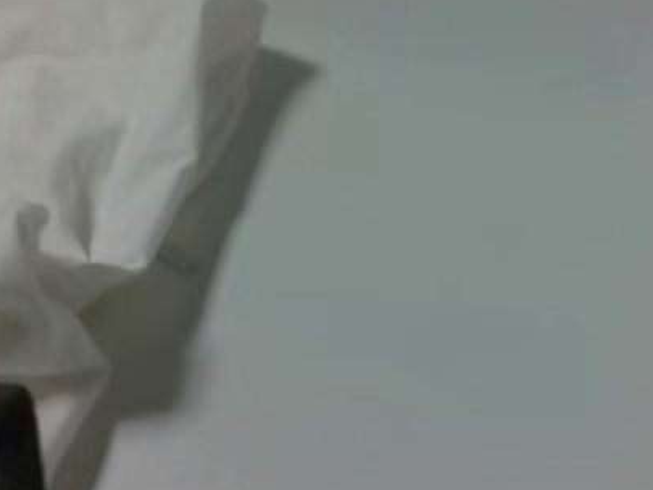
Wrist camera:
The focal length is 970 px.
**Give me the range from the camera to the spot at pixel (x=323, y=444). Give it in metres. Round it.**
0.38 metres

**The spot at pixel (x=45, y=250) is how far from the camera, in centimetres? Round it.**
40 centimetres

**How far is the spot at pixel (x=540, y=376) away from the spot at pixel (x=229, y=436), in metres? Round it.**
0.13 metres

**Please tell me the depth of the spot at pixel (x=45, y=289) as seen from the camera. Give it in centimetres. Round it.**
38 centimetres

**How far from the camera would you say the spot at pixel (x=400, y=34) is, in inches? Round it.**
22 inches

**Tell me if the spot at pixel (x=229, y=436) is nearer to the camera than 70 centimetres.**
Yes

